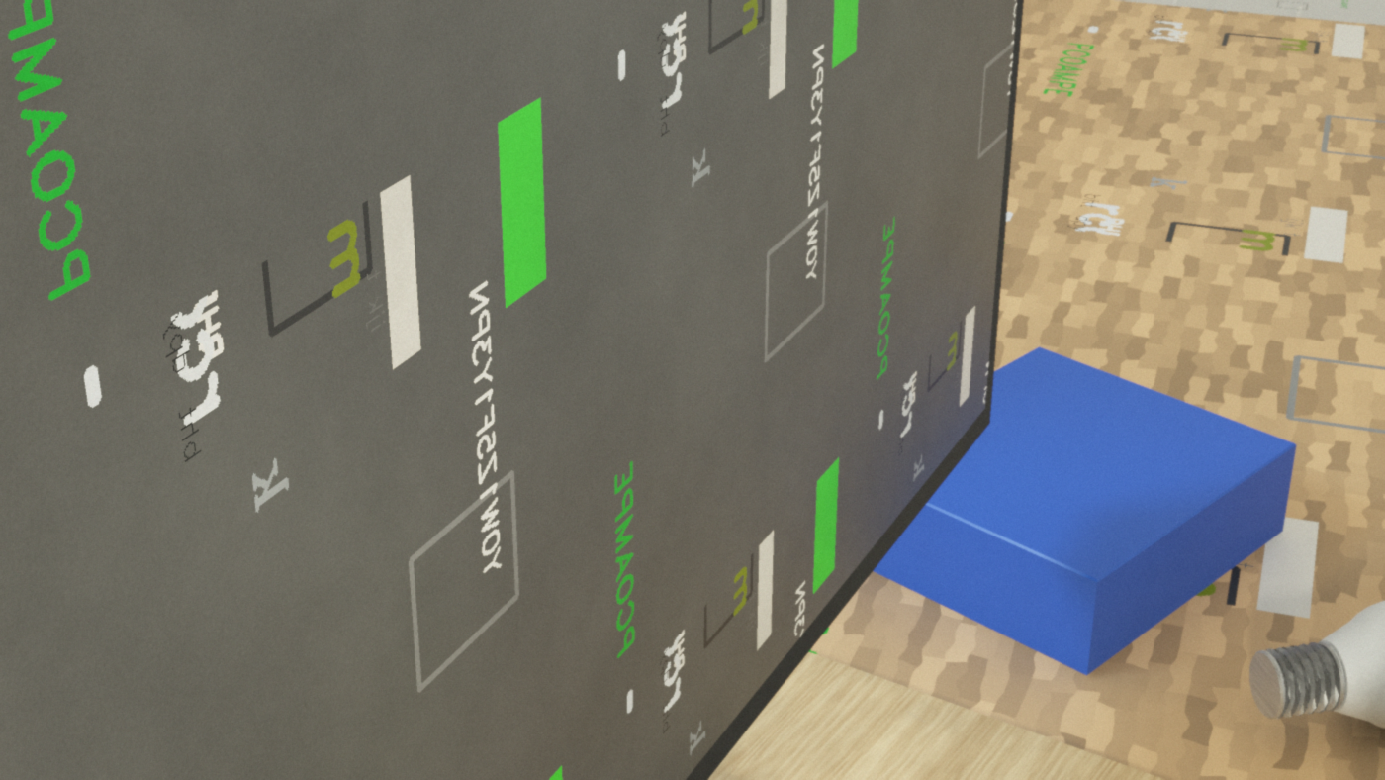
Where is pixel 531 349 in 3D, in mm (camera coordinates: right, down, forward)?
(-34, -9, 444)

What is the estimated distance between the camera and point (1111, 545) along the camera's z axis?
806mm

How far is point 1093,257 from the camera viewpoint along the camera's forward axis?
1157 millimetres

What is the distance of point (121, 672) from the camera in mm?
341

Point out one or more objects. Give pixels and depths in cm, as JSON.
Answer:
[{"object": "box", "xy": [1090, 511], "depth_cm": 82.9}]

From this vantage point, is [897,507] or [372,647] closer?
[372,647]

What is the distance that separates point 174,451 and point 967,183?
40.5cm

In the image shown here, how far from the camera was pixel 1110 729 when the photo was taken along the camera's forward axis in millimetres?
775

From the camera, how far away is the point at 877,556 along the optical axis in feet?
2.285

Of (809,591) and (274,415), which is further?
(809,591)

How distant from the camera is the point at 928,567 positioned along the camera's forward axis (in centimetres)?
84.5

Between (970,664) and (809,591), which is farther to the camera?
(970,664)

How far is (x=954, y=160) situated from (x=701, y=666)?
0.202m

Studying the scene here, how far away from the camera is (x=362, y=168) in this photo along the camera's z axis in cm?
37.2

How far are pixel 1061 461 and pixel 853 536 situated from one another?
0.728 feet

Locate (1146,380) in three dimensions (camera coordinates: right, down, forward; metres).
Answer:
(0.224, -0.005, 1.026)

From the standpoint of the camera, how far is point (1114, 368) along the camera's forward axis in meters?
1.037

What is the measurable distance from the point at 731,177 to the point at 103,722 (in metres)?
0.235
